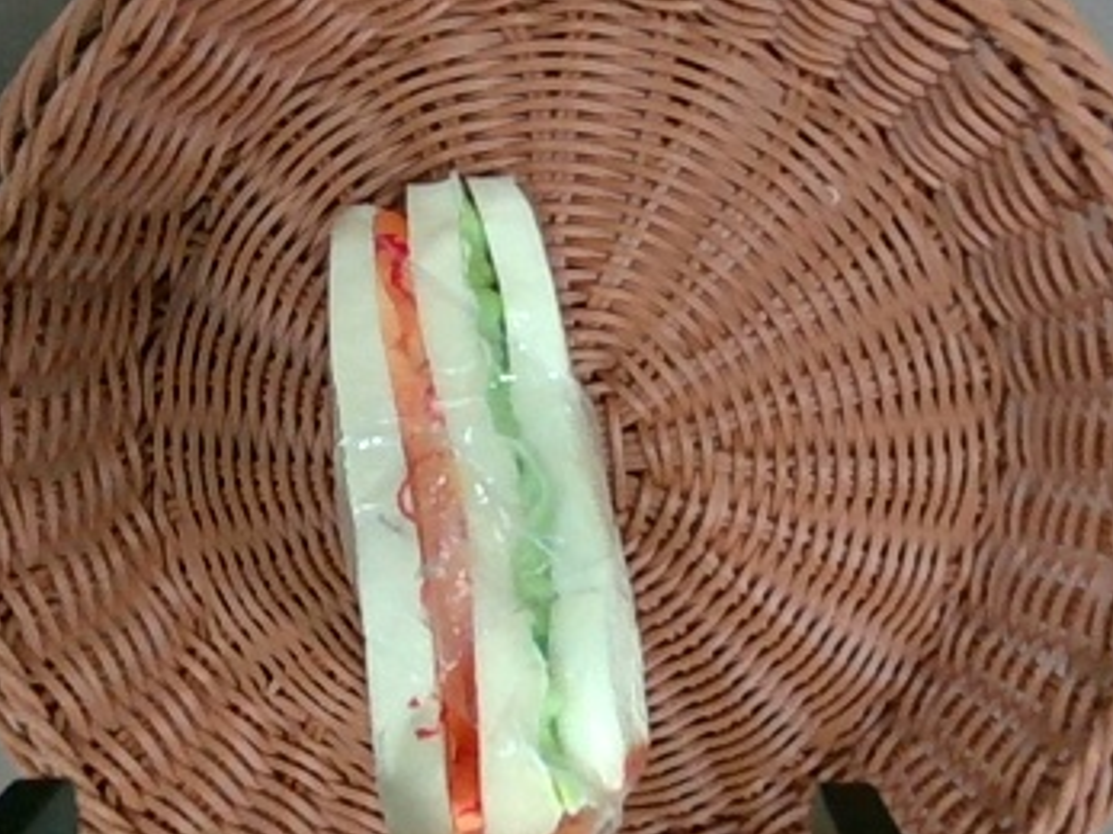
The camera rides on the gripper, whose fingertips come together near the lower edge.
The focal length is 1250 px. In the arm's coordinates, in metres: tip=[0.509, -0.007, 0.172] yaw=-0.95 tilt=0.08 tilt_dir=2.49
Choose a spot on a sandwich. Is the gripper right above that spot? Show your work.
Sandwich: pixel (473, 546)
Spot straight below the gripper: (502, 629)
Gap right in the image ≈ -0.007 m
Gap up in the image ≈ 0.011 m
Image right, in the arm's axes = (cos(yaw), sin(yaw)) = (cos(-0.95), sin(-0.95)) = (0.582, -0.813)
Image up, in the arm's axes = (-sin(yaw), cos(yaw)) = (0.813, 0.582)
Move = gap right * image right + gap up * image up = -0.007 * (0.582, -0.813) + 0.011 * (0.813, 0.582) = (0.005, 0.012) m
New position = tip + move = (0.509, -0.007) + (0.005, 0.012) = (0.514, 0.005) m
Length of the move = sqrt(0.005^2 + 0.012^2) = 0.013 m
Lined up (within 0.02 m)? 0.013 < 0.02, so yes
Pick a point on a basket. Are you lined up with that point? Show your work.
Basket: pixel (893, 258)
Spot straight below the gripper: (502, 629)
Gap right in the image ≈ 0.085 m
Gap up in the image ≈ 0.059 m
Image right, in the arm's axes = (cos(yaw), sin(yaw)) = (cos(-0.95), sin(-0.95)) = (0.582, -0.813)
Image up, in the arm's axes = (-sin(yaw), cos(yaw)) = (0.813, 0.582)
Move = gap right * image right + gap up * image up = 0.085 * (0.582, -0.813) + 0.059 * (0.813, 0.582) = (0.097, -0.035) m
New position = tip + move = (0.509, -0.007) + (0.097, -0.035) = (0.606, -0.042) m
Length of the move = sqrt(0.097^2 + (-0.035)^2) = 0.103 m
Lined up (within 0.02 m)? 0.103 >= 0.02, so no
